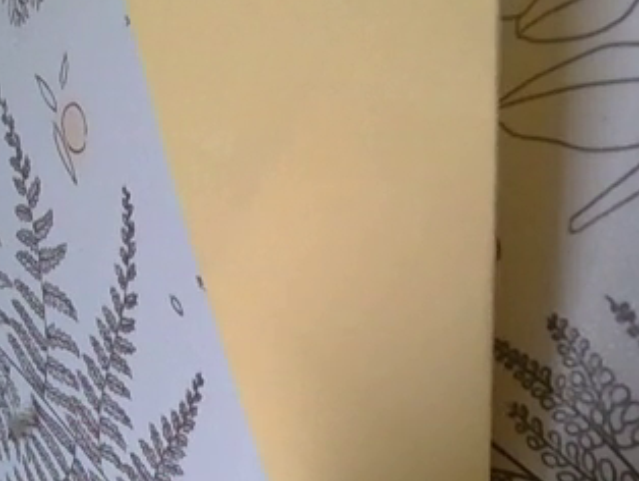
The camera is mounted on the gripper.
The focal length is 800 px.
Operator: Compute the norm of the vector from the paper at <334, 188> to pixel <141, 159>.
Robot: From the paper at <334, 188> to pixel <141, 159> it is 41 millimeters.
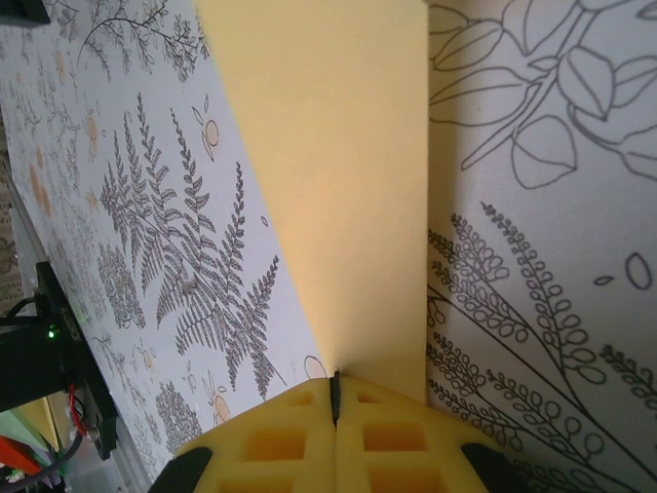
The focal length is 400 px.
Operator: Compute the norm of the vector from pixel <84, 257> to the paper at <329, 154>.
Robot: From pixel <84, 257> to the paper at <329, 154> it is 262 millimeters.
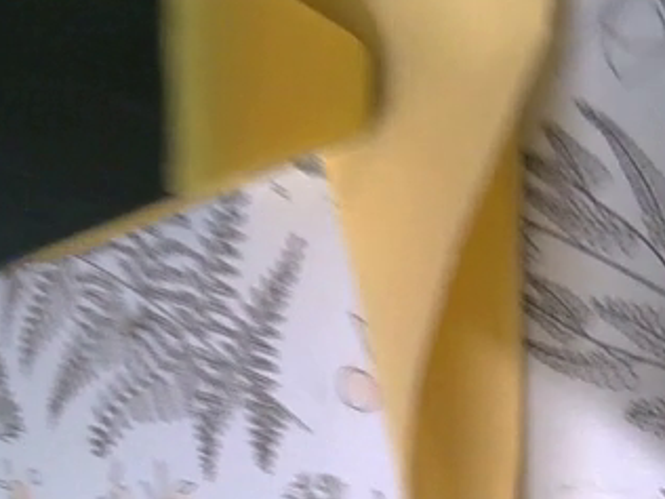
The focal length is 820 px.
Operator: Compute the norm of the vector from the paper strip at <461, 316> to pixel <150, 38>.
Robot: From the paper strip at <461, 316> to pixel <150, 38> it is 61 millimeters.
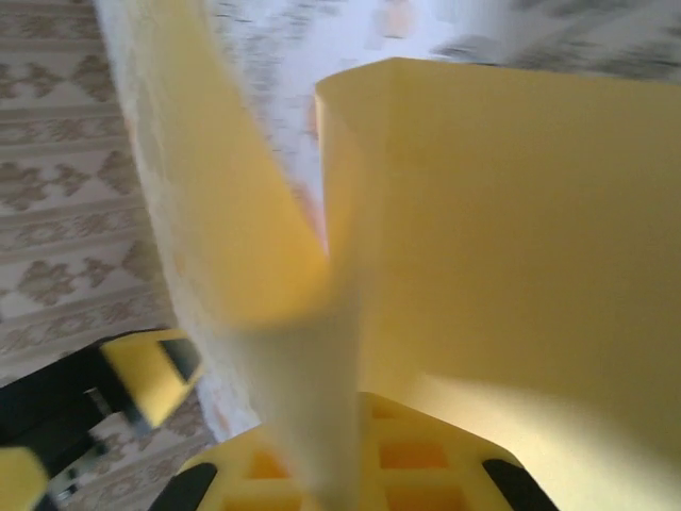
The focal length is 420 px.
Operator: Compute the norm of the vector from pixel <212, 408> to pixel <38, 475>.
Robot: From pixel <212, 408> to pixel <38, 475> it is 460 millimeters.
